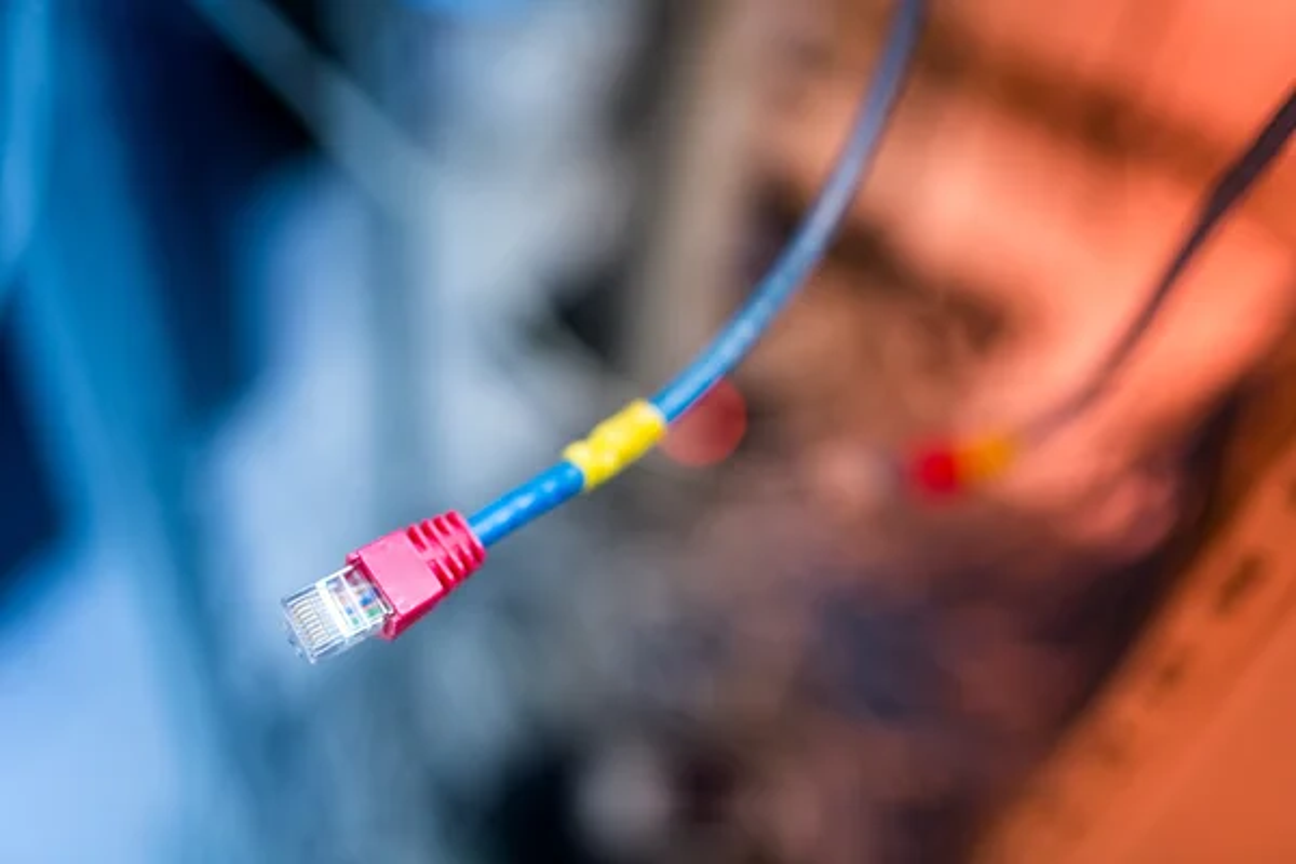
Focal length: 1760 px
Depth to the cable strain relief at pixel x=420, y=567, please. 280 mm.
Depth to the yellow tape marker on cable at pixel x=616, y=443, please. 306 mm.
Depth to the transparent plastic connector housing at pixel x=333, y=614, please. 277 mm.
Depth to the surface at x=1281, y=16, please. 389 mm.
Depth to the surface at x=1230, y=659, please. 329 mm.
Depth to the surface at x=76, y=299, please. 393 mm.
